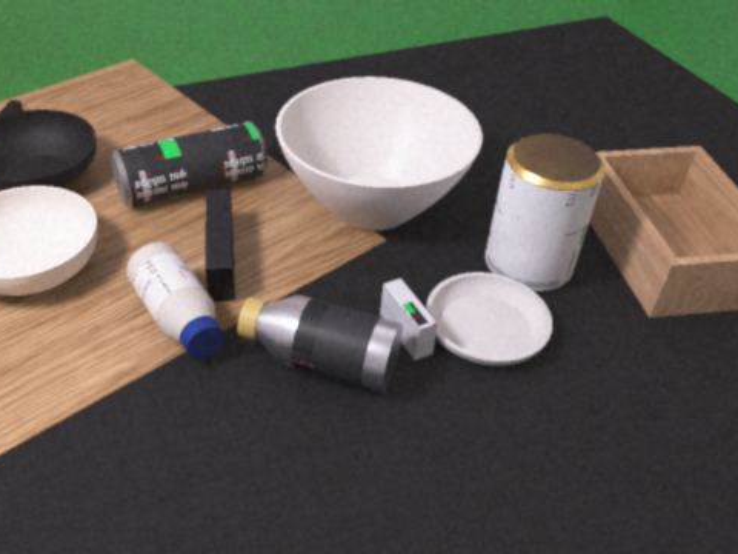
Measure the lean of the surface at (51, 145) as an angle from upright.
55 degrees.
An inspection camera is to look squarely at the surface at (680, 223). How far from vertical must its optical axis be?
0 degrees.
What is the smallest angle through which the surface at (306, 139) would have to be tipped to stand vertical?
31 degrees.
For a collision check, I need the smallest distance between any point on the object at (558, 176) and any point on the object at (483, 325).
0.2 in.
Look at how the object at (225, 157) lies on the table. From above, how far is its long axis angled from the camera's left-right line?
27 degrees.
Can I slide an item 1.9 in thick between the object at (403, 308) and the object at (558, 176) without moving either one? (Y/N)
Y.
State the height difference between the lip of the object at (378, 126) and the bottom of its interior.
3.1 in.
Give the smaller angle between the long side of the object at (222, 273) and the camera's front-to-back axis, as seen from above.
12 degrees.
